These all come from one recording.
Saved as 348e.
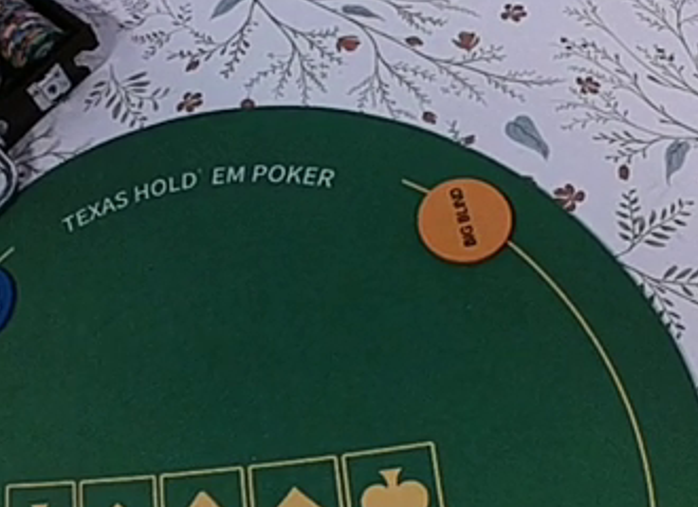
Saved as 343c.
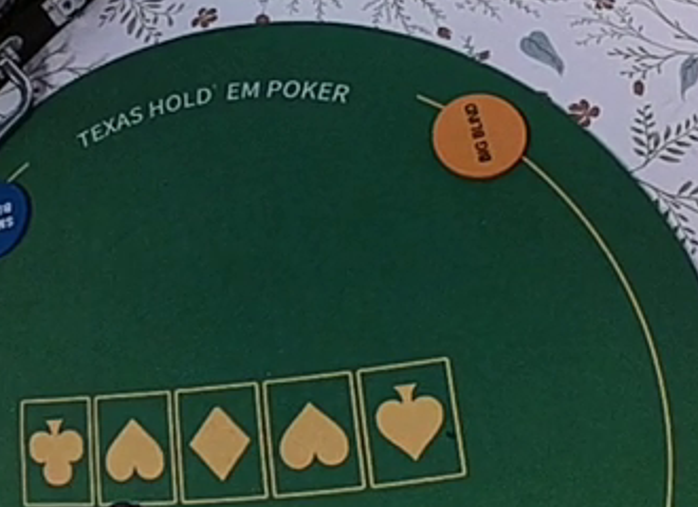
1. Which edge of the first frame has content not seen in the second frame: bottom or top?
top
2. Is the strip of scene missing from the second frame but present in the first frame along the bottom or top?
top
